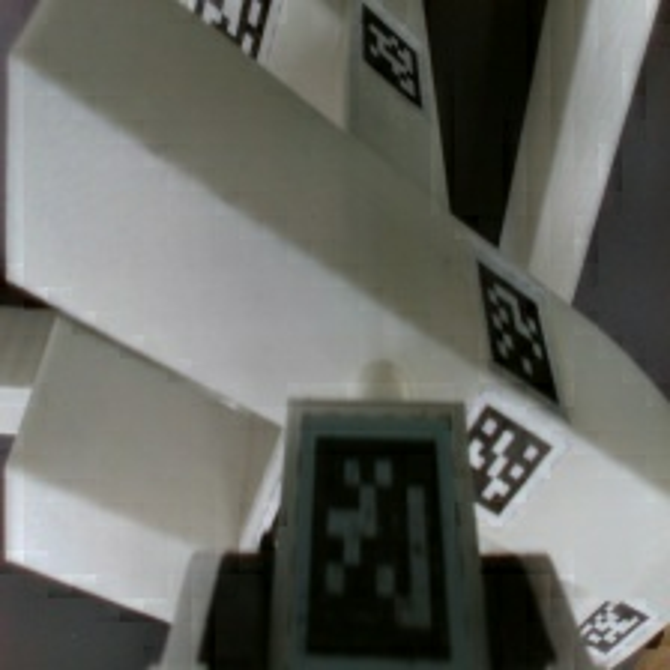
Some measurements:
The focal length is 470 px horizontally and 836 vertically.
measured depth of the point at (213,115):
3.6 inches
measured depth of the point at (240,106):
3.8 inches
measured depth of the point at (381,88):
5.2 inches
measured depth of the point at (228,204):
3.4 inches
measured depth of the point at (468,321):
4.2 inches
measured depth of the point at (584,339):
5.2 inches
